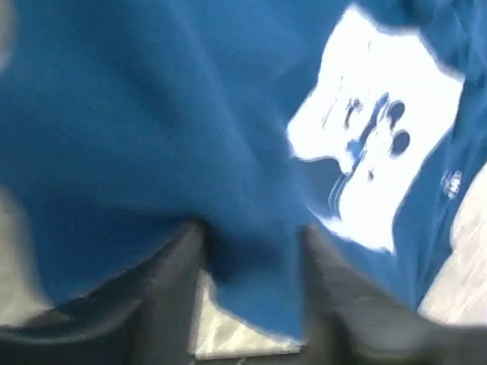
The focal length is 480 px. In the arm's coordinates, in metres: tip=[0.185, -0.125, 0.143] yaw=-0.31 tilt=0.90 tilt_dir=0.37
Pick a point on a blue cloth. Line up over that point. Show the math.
Blue cloth: pixel (180, 3)
Going straight down, the gripper lands at: (156, 184)
Gap right in the image ≈ 0.037 m
Gap up in the image ≈ 0.065 m
Image right, in the arm's axes = (cos(yaw), sin(yaw)) = (cos(-0.31), sin(-0.31)) = (0.952, -0.305)
Image up, in the arm's axes = (-sin(yaw), cos(yaw)) = (0.305, 0.952)
Move = gap right × image right + gap up × image up = 0.037 × (0.952, -0.305) + 0.065 × (0.305, 0.952) = (0.055, 0.051) m
New position = tip + move = (0.185, -0.125) + (0.055, 0.051) = (0.240, -0.074) m
Length of the move = √(0.055² + 0.051²) = 0.075 m
Lined up already (within 0.02 m)? 0.075 ≥ 0.02, so no
